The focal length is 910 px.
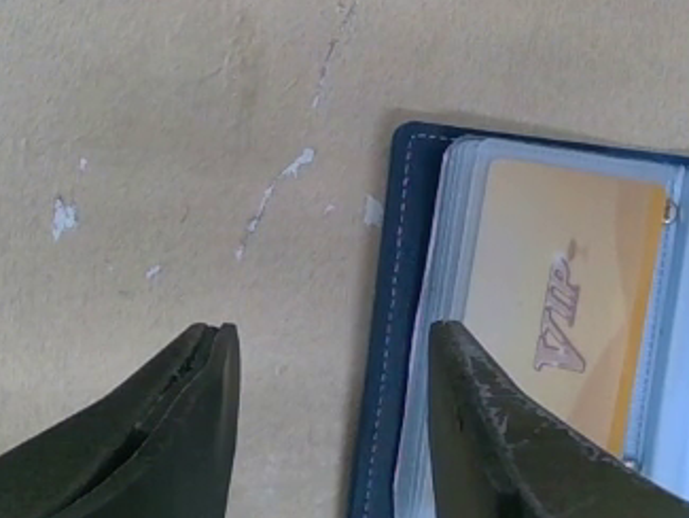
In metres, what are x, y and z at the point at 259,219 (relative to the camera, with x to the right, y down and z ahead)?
(-0.020, -0.009, 0.213)

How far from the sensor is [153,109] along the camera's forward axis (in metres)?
0.202

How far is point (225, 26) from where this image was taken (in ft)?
0.668

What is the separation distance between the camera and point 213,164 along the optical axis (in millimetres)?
207

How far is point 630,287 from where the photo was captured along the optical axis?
0.232m

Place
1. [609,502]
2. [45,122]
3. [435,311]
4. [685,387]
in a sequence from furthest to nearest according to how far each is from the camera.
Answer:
1. [685,387]
2. [435,311]
3. [45,122]
4. [609,502]

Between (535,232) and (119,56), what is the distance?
105 mm

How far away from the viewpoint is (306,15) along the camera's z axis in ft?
0.685

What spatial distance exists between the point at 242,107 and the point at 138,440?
4.90 inches

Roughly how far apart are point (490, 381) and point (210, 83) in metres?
0.116

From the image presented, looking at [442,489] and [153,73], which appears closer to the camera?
[442,489]

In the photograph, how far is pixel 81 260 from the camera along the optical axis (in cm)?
20.2

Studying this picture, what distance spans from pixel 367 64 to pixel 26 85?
0.252 ft

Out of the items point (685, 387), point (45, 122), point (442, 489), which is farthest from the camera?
point (685, 387)

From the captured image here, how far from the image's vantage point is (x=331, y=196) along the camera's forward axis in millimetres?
217

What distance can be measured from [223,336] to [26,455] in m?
0.049

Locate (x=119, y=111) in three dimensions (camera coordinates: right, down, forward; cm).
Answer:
(-4.9, -3.3, 20.0)

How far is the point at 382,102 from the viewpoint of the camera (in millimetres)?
217

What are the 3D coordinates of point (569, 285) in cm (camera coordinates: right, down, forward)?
(5.6, 0.6, 22.7)

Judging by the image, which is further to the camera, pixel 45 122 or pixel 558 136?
pixel 558 136

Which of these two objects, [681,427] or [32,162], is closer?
[32,162]

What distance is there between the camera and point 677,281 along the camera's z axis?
0.237 meters

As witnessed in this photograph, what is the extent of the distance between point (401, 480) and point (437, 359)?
4.19 inches
